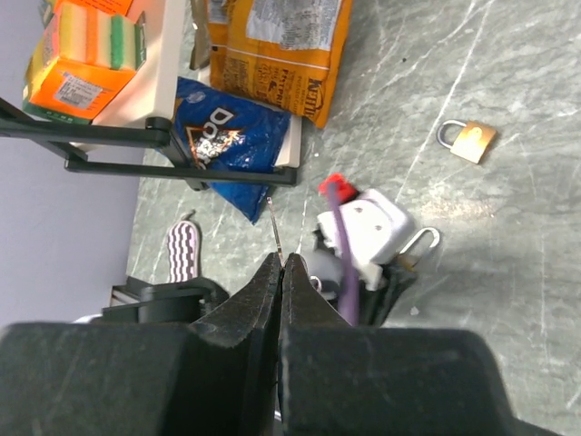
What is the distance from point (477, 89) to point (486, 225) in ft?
0.481

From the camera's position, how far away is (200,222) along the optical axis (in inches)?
26.02

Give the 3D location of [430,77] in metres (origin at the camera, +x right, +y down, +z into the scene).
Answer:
(0.155, -0.161, 0.413)

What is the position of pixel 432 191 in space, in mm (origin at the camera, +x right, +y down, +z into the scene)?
(150, -28, 394)

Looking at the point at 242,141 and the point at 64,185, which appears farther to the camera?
the point at 64,185

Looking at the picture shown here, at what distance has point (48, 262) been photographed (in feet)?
2.402

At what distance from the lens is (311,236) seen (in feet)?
1.617

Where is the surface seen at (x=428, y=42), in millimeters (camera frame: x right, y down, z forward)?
(155, -206, 421)

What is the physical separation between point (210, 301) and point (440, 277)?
24.2 centimetres

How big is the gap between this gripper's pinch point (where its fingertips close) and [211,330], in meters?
0.078

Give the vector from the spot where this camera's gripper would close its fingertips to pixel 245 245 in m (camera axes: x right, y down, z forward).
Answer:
(-0.078, 0.029, 0.427)

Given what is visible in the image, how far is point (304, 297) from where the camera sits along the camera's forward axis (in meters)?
0.096

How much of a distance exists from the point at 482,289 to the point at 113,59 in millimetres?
443

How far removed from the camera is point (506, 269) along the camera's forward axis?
340 mm

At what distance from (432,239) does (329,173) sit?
0.543 feet

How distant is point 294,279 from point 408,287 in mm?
296

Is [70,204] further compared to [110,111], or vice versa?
[70,204]

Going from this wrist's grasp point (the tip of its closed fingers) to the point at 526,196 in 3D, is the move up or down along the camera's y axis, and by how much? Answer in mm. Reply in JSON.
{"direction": "up", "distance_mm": 37}

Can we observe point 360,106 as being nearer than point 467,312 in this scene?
No

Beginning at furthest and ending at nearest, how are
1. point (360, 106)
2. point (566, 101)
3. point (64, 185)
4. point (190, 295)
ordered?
1. point (64, 185)
2. point (360, 106)
3. point (566, 101)
4. point (190, 295)

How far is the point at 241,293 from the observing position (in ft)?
0.324

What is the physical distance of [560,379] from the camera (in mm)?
303

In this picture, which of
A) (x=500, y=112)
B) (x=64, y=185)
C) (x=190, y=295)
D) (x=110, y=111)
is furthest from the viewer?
(x=64, y=185)

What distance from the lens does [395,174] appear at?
1.395ft

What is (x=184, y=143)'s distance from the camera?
0.549 m

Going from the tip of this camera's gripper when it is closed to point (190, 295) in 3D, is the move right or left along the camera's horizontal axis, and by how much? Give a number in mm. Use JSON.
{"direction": "left", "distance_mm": 76}

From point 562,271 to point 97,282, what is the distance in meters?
0.855
